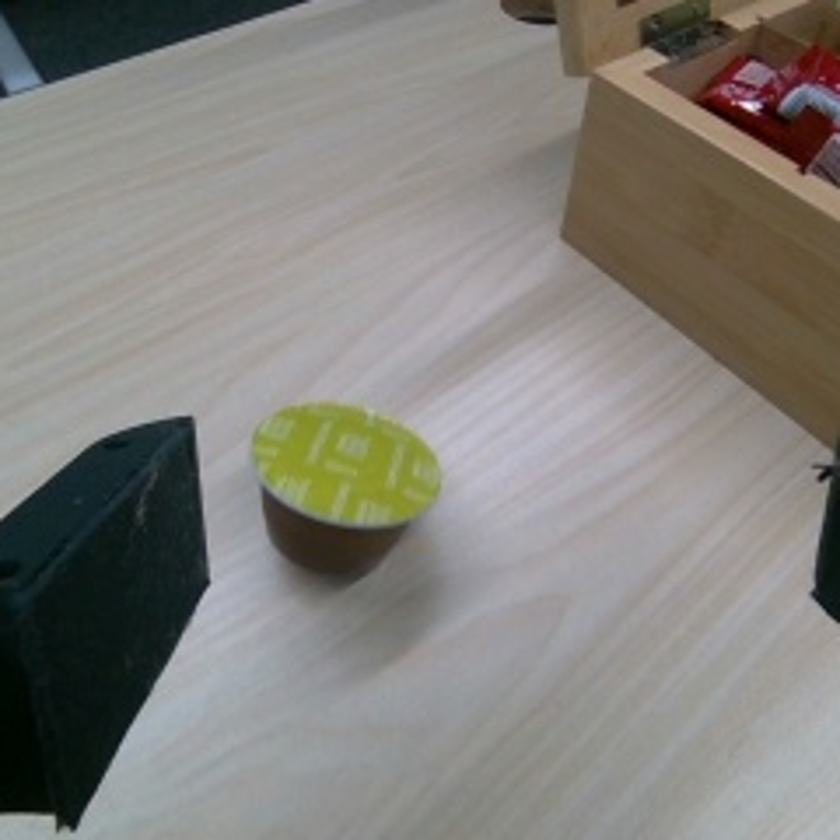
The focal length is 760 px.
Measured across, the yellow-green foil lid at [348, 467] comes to 49 millimetres.
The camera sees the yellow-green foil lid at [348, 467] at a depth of 209 millimetres.
